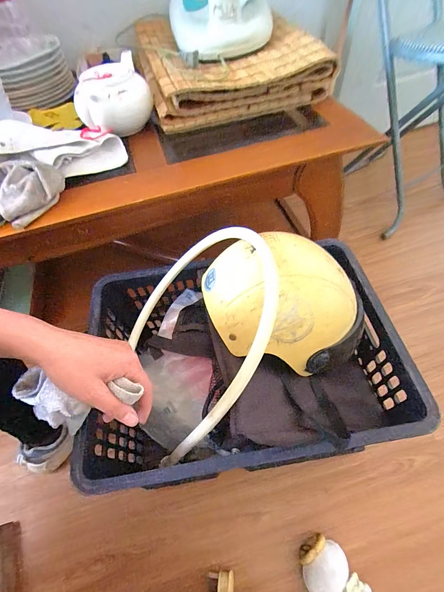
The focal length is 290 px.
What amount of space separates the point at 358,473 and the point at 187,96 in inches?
31.80

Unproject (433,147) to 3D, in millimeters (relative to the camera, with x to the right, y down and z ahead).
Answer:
(919, -648, 1248)

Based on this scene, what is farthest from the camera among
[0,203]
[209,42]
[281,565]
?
[209,42]

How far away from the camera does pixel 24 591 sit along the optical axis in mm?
524

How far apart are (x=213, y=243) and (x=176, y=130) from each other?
27.3 cm

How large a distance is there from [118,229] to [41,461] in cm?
49.9

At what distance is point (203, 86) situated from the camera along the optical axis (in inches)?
20.92

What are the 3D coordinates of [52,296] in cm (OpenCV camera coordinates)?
(-35.4, 0.0, 60.1)

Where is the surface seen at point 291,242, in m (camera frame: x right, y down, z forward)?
(0.097, -0.076, 0.403)

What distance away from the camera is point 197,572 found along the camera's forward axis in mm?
517

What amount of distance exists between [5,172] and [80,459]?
1.435 feet

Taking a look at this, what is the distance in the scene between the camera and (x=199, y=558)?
52.8 cm

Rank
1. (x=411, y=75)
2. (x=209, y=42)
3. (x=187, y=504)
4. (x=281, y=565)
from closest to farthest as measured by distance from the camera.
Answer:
(x=281, y=565) < (x=187, y=504) < (x=209, y=42) < (x=411, y=75)

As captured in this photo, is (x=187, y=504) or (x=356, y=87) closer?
(x=187, y=504)

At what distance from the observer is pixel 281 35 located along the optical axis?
642 mm

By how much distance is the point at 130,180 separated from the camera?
505mm

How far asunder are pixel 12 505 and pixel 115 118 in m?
0.815

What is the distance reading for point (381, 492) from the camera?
1.840ft

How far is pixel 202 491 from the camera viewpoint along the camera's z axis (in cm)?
57.9

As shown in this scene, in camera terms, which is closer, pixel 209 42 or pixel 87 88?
pixel 87 88

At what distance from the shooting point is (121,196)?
477mm

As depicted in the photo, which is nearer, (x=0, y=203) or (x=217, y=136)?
(x=0, y=203)

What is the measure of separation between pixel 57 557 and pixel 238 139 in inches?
35.81
